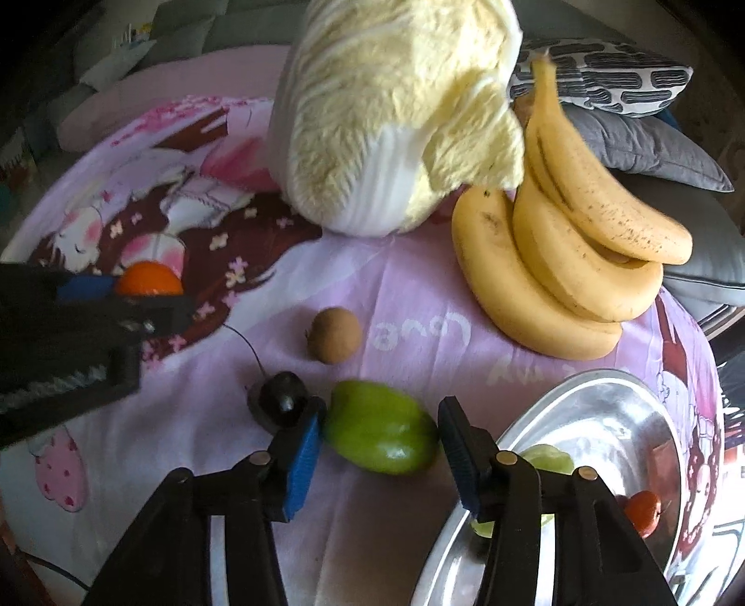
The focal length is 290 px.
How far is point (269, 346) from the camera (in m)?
0.14
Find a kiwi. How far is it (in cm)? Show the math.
Pixel: (335, 335)
Endpoints: (323, 362), (347, 309)
Span in the image = sqrt((347 - 323)**2 + (362 - 309)**2) = 58 px
Actual span ~ 2.7 cm
Depth = focal length * actual span / span in the image = 290 * 2.7 / 58 = 13.5 cm
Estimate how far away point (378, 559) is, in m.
0.10
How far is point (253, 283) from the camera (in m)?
0.15
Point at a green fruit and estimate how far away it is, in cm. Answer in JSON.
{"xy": [376, 426], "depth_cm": 9.7}
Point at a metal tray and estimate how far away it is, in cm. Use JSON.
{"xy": [604, 417], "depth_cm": 13.9}
